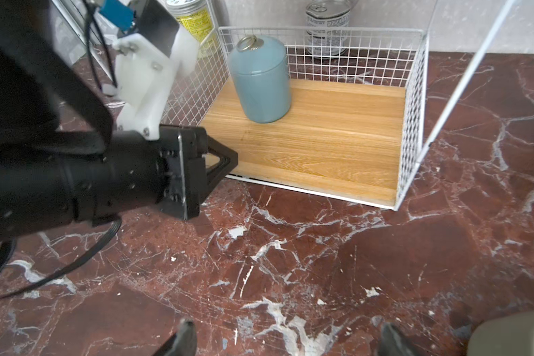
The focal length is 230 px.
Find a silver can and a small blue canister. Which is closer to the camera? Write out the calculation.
Silver can: pixel (328, 10), depth ≈ 38.0 cm
Small blue canister: pixel (258, 56), depth ≈ 27.3 cm
Depths: 27.3 < 38.0
Answer: small blue canister
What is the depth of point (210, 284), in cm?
24.7
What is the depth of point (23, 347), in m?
0.239
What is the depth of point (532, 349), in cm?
12.9
